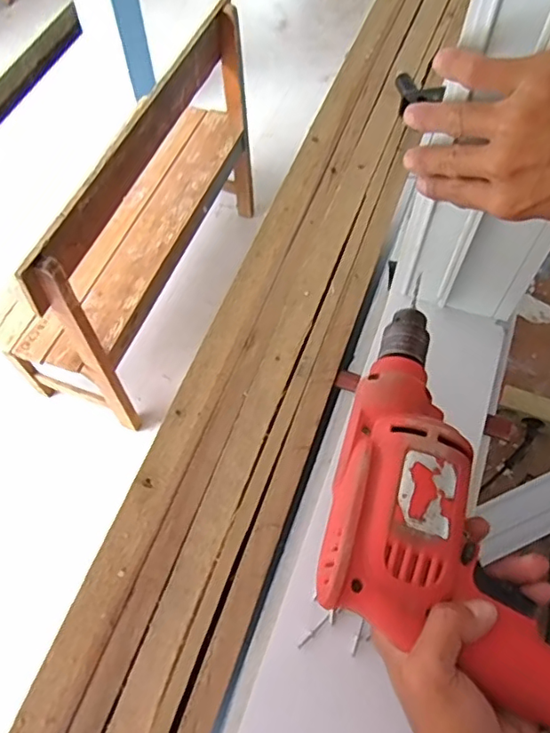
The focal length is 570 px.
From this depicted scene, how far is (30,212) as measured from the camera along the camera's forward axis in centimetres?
248.0

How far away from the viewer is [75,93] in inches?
93.52

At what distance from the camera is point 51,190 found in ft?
8.159

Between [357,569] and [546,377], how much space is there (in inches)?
34.56

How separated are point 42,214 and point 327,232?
2262 mm

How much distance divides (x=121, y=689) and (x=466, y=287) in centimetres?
41.0

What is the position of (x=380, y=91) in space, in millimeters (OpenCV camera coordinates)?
(127, -331, 702)

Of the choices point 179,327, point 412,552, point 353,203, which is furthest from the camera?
point 179,327

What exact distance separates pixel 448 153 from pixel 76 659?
1.425 ft

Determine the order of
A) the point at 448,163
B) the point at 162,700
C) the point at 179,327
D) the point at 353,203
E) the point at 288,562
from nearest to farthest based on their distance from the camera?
the point at 448,163 → the point at 162,700 → the point at 288,562 → the point at 353,203 → the point at 179,327

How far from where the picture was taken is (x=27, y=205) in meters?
2.464

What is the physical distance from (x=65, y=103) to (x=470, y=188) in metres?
2.482

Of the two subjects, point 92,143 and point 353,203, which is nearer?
point 353,203

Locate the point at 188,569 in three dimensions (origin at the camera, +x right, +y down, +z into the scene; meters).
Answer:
(-0.067, 0.158, 0.433)

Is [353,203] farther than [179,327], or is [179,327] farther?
[179,327]

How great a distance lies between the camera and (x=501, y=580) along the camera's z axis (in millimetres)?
325

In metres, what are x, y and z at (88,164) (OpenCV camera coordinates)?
(-0.817, -0.881, 2.484)

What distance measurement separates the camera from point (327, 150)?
2.179ft

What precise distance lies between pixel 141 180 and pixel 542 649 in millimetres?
1645

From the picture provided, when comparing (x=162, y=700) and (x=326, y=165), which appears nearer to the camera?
(x=162, y=700)

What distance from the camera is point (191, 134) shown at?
71.19 inches

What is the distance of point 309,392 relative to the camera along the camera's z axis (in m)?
0.492

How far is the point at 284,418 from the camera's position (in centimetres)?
47.8
